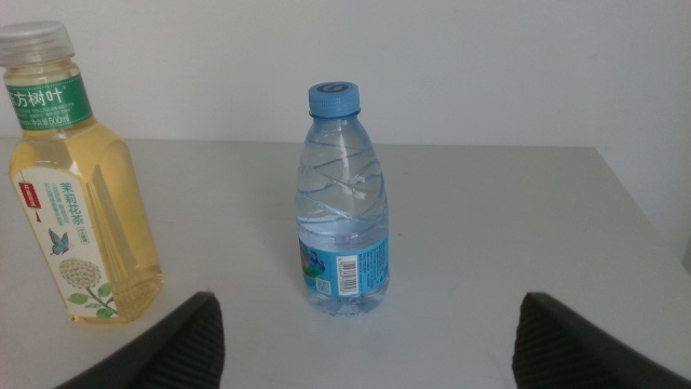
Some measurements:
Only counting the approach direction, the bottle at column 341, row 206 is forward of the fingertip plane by 20 centimeters.
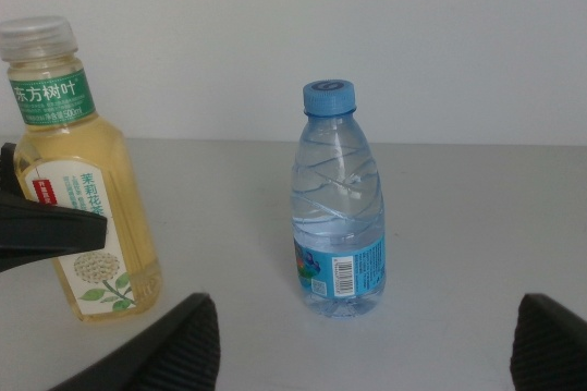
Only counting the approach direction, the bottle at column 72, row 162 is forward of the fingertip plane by 18 centimeters.
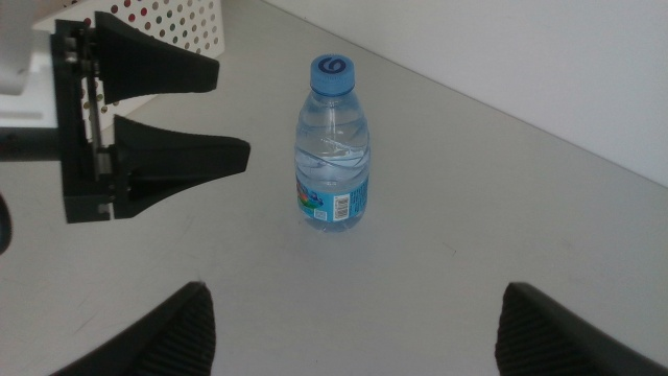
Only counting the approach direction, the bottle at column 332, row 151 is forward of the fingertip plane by 25 centimeters.
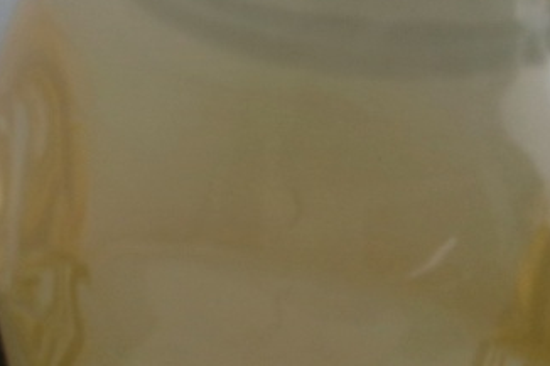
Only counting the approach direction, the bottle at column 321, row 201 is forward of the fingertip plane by 13 centimeters.
